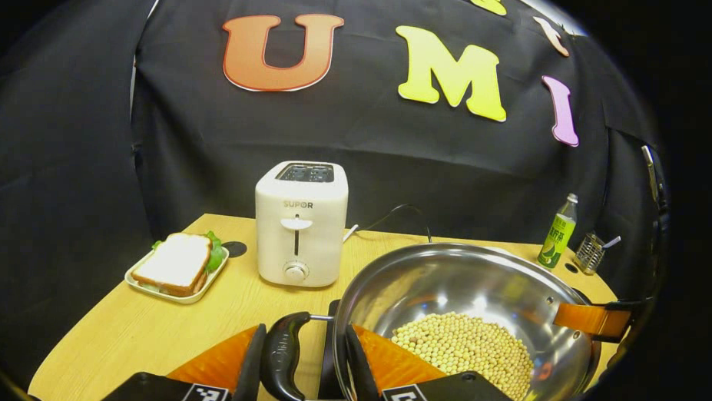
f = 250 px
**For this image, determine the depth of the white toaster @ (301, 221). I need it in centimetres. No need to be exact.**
28 centimetres

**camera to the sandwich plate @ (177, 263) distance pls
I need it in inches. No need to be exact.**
10 inches

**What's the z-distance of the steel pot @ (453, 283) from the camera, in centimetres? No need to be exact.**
23 centimetres

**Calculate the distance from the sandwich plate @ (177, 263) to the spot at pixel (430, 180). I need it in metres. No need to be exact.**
0.58 metres

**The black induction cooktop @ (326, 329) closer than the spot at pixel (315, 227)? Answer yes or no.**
yes

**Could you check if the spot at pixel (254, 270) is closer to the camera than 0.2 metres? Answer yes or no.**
no

